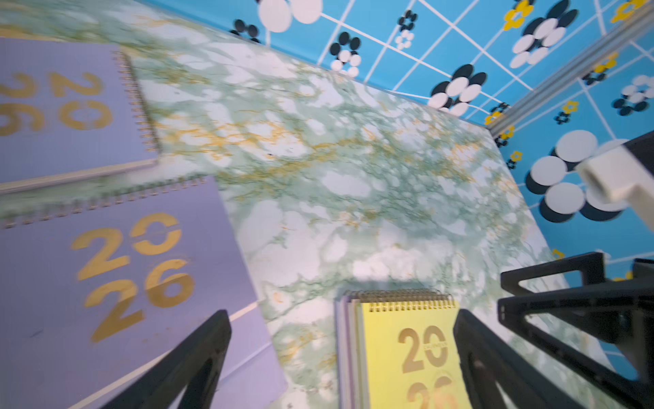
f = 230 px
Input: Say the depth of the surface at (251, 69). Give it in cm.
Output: 37.1 centimetres
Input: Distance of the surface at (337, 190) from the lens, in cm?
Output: 34.3 centimetres
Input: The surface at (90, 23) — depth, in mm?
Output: 282 millimetres
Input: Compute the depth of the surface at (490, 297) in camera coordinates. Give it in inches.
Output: 15.5 inches
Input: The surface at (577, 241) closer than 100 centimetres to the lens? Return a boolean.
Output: true
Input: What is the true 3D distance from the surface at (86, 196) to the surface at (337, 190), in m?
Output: 0.267 metres
